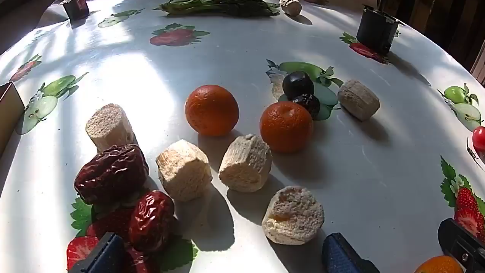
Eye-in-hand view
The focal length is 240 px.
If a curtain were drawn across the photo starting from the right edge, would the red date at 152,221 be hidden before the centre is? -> No.
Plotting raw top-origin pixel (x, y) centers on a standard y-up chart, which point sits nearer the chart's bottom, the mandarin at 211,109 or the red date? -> The mandarin.
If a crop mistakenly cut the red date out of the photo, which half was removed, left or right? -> Left.
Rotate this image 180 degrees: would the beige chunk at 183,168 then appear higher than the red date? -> No.
